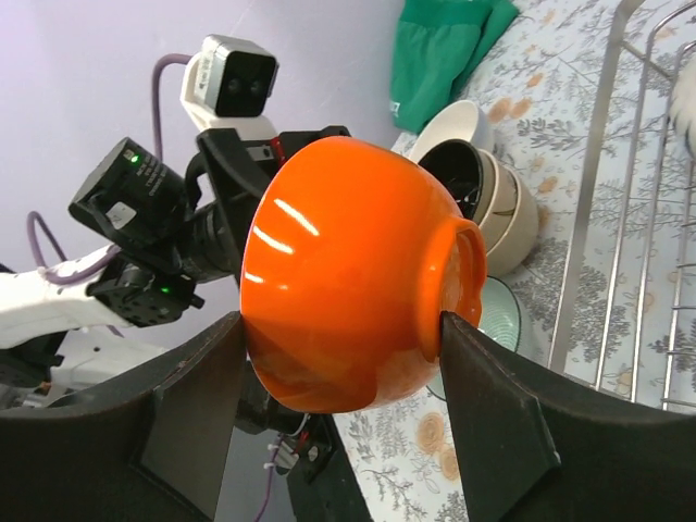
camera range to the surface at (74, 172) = 69.6 centimeters.
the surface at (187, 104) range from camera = 27.0 centimeters.
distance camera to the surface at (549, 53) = 51.9 centimeters.
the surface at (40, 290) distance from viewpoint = 38.0 centimeters.
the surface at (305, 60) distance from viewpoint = 74.1 centimeters.
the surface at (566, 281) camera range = 24.2 centimeters.
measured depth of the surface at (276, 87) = 74.5 centimeters.
